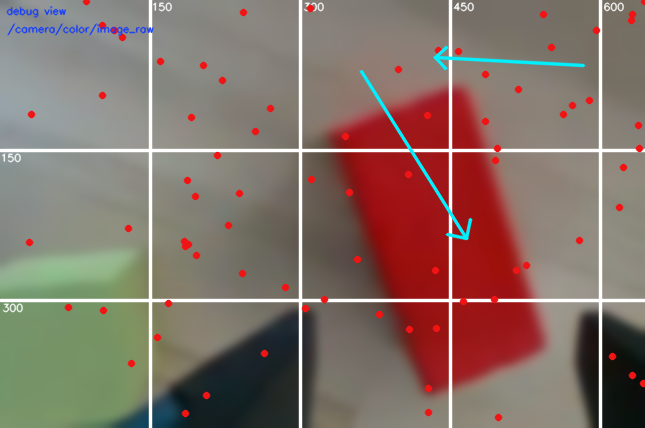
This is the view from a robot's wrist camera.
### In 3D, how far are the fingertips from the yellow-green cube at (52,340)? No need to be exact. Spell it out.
Seventy-six millimetres

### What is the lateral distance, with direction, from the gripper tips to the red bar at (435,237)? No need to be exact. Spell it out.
Left three millimetres

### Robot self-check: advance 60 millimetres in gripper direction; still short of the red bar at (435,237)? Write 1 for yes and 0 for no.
0

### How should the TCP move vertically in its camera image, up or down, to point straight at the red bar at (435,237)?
Up

